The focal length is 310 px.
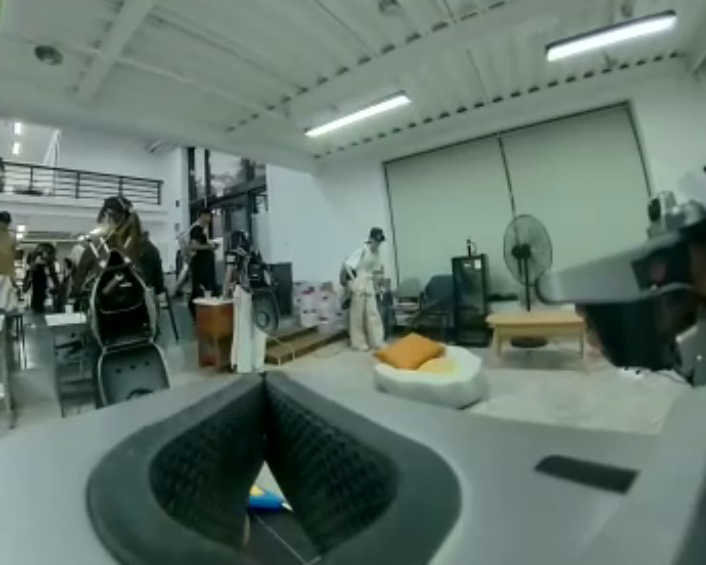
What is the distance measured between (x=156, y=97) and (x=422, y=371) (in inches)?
135.21

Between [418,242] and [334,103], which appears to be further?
[418,242]

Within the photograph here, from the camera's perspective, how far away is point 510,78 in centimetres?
304.2

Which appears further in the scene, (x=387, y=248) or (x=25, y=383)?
(x=387, y=248)

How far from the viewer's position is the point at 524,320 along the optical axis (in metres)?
2.831

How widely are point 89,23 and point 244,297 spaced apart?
2.725m

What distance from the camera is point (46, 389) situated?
1.768 metres

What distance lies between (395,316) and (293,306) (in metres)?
1.647

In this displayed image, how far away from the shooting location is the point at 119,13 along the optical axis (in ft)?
3.610

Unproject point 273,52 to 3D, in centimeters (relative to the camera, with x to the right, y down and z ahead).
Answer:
(-55.8, -188.4, 203.1)

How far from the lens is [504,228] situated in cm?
407.3

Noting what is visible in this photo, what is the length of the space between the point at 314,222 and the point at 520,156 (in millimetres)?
3301

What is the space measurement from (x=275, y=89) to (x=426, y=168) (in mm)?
2615

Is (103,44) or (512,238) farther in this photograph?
(512,238)

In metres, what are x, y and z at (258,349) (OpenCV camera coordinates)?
(-0.940, 0.711, 3.093)

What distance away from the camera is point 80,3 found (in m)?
0.899

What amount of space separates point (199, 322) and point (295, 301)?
6.660 ft

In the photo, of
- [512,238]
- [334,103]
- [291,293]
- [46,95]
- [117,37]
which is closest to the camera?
[117,37]

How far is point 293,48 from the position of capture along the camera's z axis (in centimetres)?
204.0

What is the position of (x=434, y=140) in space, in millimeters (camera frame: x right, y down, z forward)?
(1238, -1955, 4177)

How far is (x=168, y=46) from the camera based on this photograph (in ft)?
5.277

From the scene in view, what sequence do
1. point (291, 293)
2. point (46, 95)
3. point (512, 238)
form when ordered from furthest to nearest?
point (291, 293) > point (512, 238) > point (46, 95)

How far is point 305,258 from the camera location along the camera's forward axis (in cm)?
539.4
